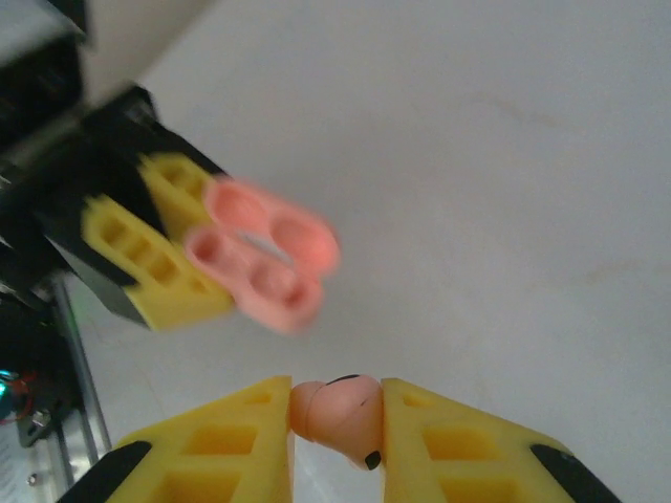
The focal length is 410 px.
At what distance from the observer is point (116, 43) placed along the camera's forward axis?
0.564 meters

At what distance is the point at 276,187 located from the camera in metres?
0.367

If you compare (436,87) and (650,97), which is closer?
(650,97)

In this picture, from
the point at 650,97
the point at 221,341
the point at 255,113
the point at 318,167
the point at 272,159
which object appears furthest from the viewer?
the point at 255,113

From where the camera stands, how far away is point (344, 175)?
13.41 inches

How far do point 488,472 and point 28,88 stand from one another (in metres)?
0.156

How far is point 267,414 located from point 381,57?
368 millimetres

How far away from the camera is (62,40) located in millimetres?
122

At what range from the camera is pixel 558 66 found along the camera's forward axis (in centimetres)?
29.5

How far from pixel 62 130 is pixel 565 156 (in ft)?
0.925

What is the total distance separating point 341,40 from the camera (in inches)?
15.93

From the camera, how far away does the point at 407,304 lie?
10.92 inches

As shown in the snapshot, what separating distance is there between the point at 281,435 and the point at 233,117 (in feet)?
1.357

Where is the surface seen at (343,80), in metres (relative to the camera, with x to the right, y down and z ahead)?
(0.009, -0.160, 0.382)

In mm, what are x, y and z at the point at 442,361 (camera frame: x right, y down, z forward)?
(68, 68, 254)

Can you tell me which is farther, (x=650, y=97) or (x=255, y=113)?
(x=255, y=113)

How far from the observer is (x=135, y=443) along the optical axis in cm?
6.3

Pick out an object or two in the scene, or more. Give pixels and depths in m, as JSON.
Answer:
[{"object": "case", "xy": [260, 258], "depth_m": 0.160}]
